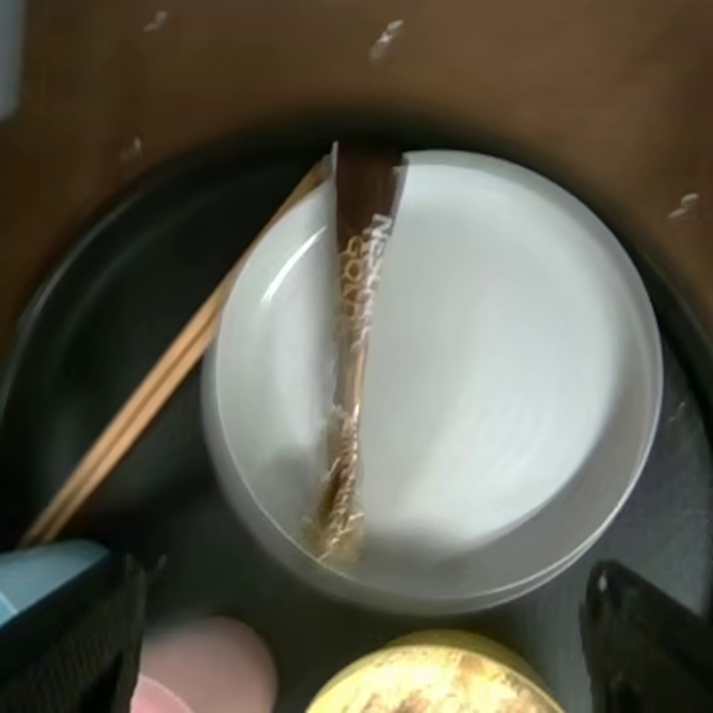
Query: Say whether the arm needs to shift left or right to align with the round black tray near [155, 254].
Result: Left
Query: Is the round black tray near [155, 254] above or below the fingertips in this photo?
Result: Above
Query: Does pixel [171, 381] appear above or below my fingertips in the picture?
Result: Above
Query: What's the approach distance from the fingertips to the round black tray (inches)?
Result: About 9.6 inches
